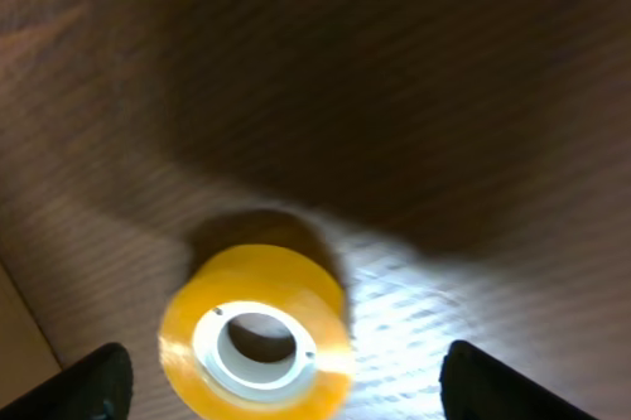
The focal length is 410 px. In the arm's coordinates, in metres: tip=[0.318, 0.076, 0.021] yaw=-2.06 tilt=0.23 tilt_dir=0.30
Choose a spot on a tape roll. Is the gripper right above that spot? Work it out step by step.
Tape roll: pixel (269, 401)
Where the gripper would land: (292, 333)
Offset right in the image ≈ -0.007 m
Offset up in the image ≈ -0.023 m
Image right, in the arm's axes = (cos(yaw), sin(yaw)) = (cos(-2.06), sin(-2.06)) = (-0.470, -0.883)
Image up, in the arm's axes = (-sin(yaw), cos(yaw)) = (0.883, -0.470)
Move = offset right · image right + offset up · image up = -0.007 · (-0.470, -0.883) + (-0.023) · (0.883, -0.470) = (-0.017, 0.017) m
Goal = tip + move = (0.318, 0.076) + (-0.017, 0.017) = (0.301, 0.093) m
Length of the move = √((-0.017)² + 0.017²) = 0.024 m
Lined up (within 0.02 m)? 0.024 ≥ 0.02, so no
